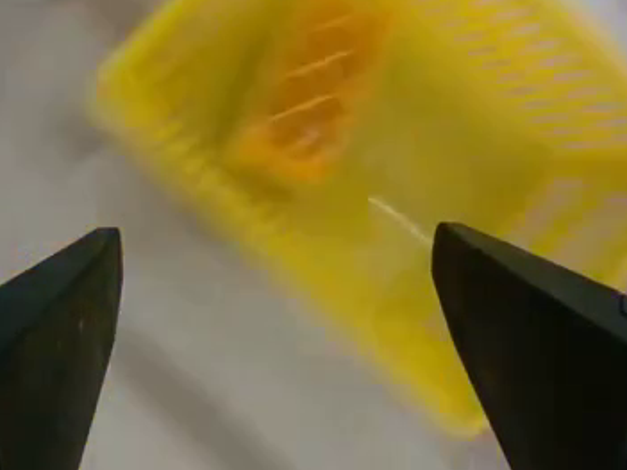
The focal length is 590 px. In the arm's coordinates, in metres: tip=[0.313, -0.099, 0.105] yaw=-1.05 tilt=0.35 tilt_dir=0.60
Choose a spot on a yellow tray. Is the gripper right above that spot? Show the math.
Yellow tray: at (518, 138)
Going straight down, the gripper lands at: (272, 207)
Error right in the picture ≈ 0.093 m
Error up in the picture ≈ 0.026 m
Picture right, in the arm's axes = (cos(yaw), sin(yaw)) = (cos(-1.05), sin(-1.05)) = (0.498, -0.867)
Picture up, in the arm's axes = (-sin(yaw), cos(yaw)) = (0.867, 0.498)
Move = error right × picture right + error up × picture up = 0.093 × (0.498, -0.867) + 0.026 × (0.867, 0.498) = (0.069, -0.068) m
Goal = tip + move = (0.313, -0.099) + (0.069, -0.068) = (0.382, -0.167) m
Distance to move = √(0.069² + (-0.068)²) = 0.097 m
Lined up (within 0.02 m)? 0.097 ≥ 0.02, so no
